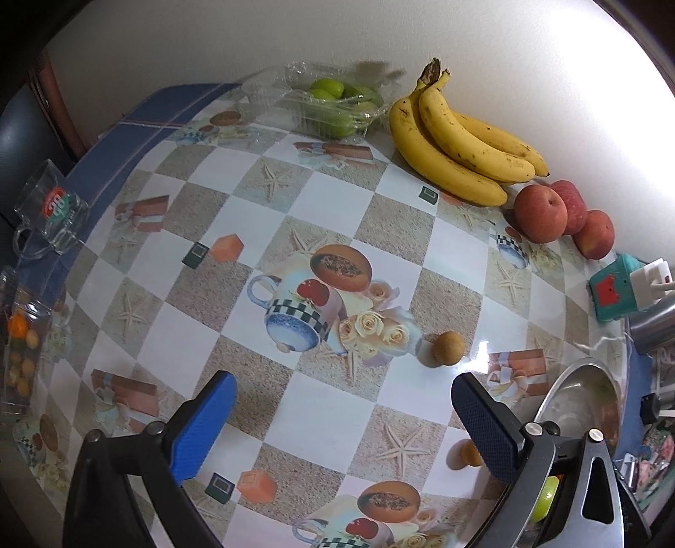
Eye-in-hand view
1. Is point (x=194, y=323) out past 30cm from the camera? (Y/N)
N.
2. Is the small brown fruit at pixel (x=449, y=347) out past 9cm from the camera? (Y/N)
Y.
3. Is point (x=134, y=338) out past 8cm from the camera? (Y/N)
Y.
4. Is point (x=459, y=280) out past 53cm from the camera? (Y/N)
N.
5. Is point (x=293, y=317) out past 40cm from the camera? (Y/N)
N.
